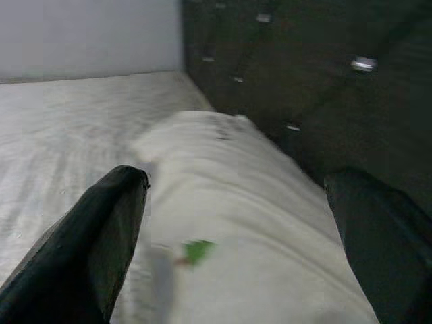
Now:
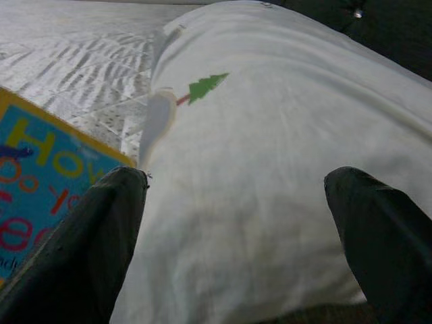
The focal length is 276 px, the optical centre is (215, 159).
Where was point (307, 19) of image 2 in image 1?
[258, 160]
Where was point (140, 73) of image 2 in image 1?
hidden
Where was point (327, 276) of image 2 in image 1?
out of view
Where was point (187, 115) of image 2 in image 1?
[191, 283]
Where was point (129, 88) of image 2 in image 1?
hidden
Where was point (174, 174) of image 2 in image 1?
out of view
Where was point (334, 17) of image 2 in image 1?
[275, 126]
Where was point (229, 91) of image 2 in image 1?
[218, 262]
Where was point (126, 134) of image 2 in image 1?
hidden
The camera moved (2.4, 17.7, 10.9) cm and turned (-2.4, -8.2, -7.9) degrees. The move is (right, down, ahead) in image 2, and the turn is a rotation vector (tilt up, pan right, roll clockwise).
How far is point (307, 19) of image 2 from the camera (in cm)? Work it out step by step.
In image 1: (258, 160)
Lens distortion: small
Corrected for the turn = (258, 160) rotated by (2.4, 8.2, 7.9) degrees = (300, 157)
Parallax in y = 157 - 19 = 138 px
Pixels from centre = 157 - 159 = -2 px
Depth = (focal length * move down - pixels from centre * move ahead) / parallax = (276 * 17.7 - (-2) * 10.9) / 138 = (4885.2 - (-21.8)) / 138 = 4907 / 138 = 35.6 cm
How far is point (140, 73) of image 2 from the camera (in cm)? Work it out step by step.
In image 1: hidden, so can't triangulate
Depth by eye ~ 63.3 cm
